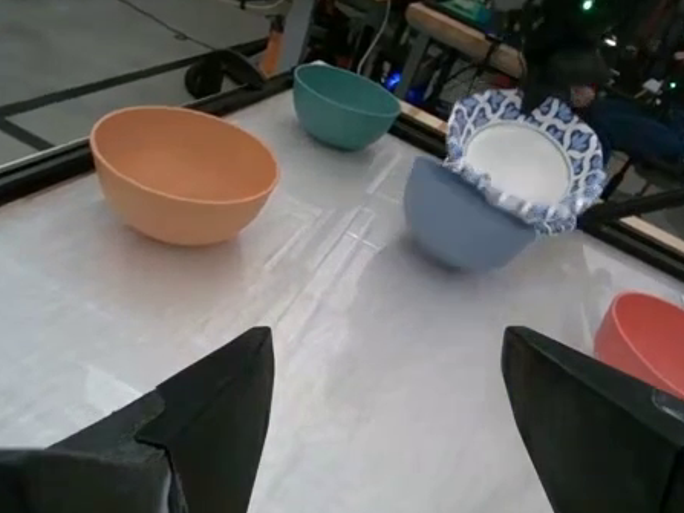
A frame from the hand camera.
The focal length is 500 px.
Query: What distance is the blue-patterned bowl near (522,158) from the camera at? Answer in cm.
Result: ~54.9 centimeters
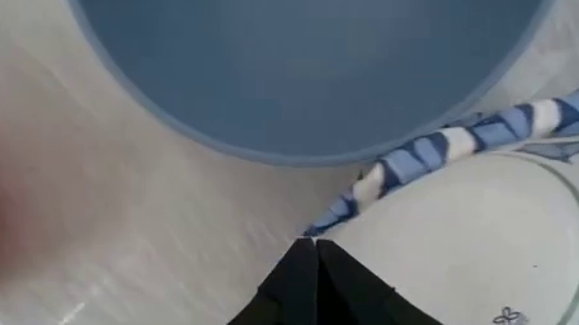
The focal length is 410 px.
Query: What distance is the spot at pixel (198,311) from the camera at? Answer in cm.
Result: ~19.5 centimeters
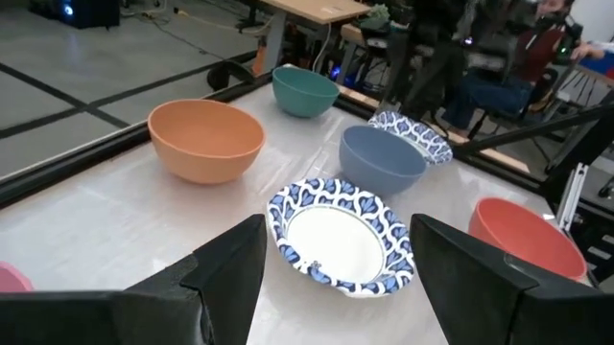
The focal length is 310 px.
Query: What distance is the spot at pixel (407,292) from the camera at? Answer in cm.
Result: ~37.3 centimeters
